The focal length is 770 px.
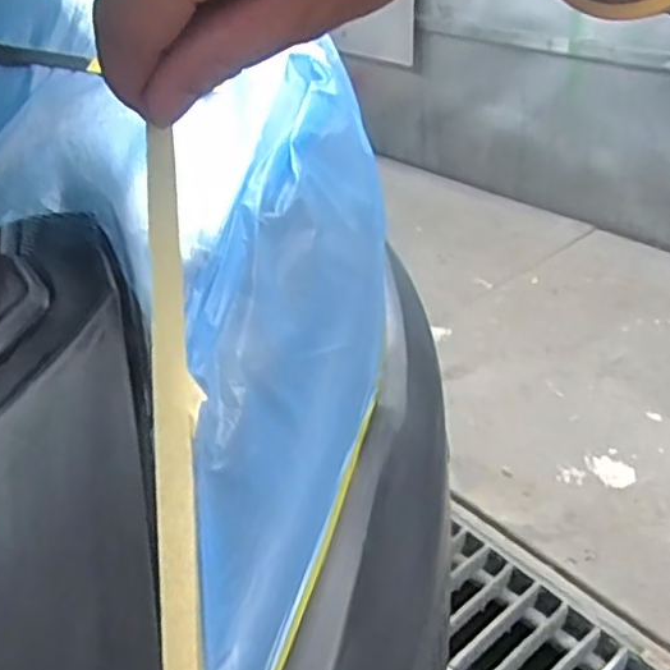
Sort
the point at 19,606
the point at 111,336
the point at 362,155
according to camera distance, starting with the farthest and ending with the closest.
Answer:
the point at 362,155
the point at 111,336
the point at 19,606

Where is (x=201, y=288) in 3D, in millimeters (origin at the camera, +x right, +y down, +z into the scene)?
(-46, -16, 265)

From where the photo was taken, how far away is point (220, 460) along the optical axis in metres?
0.253

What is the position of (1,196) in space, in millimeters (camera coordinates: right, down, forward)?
(-115, -48, 266)

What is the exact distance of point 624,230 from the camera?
5.261 feet

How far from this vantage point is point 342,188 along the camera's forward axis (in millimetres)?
367

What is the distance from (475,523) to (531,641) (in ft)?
0.557

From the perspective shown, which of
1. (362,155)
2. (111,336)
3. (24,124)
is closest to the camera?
(111,336)

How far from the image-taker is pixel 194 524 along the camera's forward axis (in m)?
0.240

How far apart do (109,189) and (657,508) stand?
97.8 cm

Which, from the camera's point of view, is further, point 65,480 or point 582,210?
point 582,210

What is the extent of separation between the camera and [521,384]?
4.195 ft

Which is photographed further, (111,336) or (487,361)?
(487,361)

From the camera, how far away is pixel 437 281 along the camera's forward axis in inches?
58.05

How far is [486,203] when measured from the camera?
5.719ft

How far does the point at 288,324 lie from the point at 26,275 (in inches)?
3.71

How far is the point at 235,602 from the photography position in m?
0.250

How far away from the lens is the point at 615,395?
1.215m

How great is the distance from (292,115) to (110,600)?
0.743 ft

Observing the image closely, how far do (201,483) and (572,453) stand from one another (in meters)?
0.987

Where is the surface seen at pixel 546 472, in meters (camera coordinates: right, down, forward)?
(0.307, 0.197, 1.115)

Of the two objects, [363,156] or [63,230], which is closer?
[63,230]

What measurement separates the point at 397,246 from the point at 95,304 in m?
1.349
